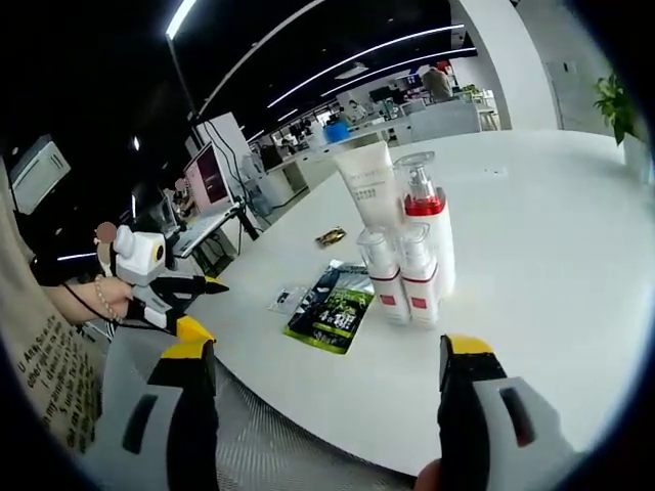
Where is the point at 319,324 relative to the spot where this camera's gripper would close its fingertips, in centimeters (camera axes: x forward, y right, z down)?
(14.8, -2.0, 5.3)

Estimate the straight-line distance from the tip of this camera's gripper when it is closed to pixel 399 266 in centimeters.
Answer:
8.2

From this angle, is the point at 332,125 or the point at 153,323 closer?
the point at 153,323

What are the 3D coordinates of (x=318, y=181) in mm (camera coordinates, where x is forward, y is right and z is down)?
(2996, -107, -898)

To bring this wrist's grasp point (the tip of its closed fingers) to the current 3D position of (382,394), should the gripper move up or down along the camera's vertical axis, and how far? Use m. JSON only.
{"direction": "down", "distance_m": 0.088}

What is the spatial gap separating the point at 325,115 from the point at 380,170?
5398 mm

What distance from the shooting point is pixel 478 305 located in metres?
0.191

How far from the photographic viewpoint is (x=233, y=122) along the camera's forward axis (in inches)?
139.89

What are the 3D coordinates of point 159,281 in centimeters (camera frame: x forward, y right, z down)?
(25.0, -25.3, 5.7)

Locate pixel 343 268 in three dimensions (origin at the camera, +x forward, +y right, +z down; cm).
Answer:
(35.9, 2.9, 4.1)

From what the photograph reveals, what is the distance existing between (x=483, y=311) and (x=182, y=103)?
0.756m

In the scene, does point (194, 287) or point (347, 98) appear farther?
point (347, 98)

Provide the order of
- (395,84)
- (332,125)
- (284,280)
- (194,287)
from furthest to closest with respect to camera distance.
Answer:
(395,84) > (332,125) > (284,280) > (194,287)

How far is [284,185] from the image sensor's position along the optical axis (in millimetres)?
3517

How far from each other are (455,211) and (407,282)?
26.4cm

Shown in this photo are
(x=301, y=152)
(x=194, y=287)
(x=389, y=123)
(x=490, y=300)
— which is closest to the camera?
(x=490, y=300)

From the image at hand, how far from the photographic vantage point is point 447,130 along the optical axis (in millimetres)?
902

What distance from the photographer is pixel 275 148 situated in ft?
11.148

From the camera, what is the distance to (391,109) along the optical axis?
138.55 inches

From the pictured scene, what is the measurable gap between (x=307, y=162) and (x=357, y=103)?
2613mm

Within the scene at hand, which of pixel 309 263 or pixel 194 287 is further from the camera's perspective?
pixel 309 263

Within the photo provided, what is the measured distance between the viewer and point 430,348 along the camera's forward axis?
0.183m

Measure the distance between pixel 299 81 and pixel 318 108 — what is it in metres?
1.056

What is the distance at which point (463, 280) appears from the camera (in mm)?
229

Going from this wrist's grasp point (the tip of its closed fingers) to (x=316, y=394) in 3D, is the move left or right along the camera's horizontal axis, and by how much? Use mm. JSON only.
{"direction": "left", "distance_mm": 22}

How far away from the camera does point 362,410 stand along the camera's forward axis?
0.158m

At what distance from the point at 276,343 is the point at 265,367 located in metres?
0.042
